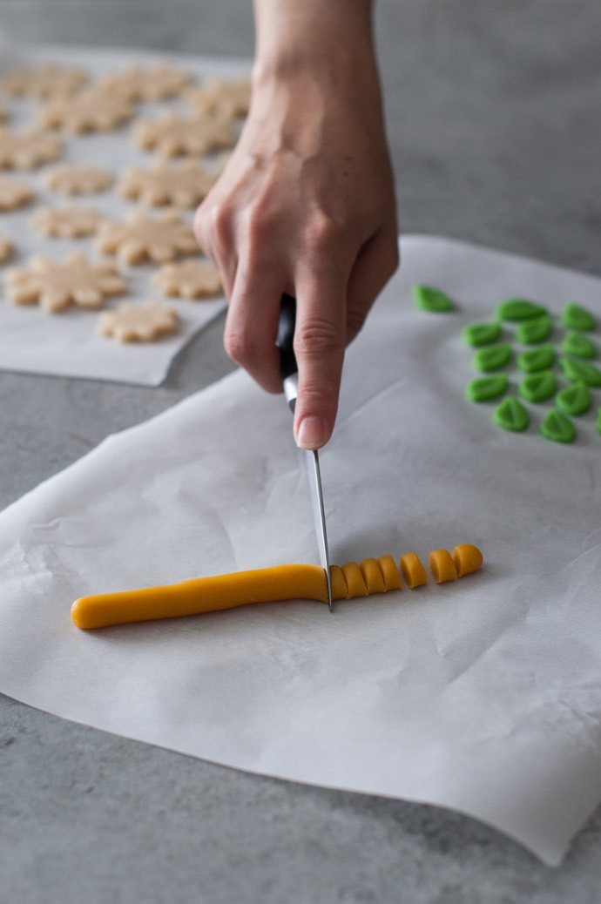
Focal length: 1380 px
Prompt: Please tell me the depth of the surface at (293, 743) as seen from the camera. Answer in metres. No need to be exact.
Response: 0.49

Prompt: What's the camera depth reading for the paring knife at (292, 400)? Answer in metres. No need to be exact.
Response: 0.57

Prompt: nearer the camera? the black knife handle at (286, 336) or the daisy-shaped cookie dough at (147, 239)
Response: black knife handle

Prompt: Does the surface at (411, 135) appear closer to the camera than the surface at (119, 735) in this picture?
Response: No

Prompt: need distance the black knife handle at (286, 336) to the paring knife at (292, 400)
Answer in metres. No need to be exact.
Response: 0.03

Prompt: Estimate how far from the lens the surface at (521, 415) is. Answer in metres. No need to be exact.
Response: 0.63

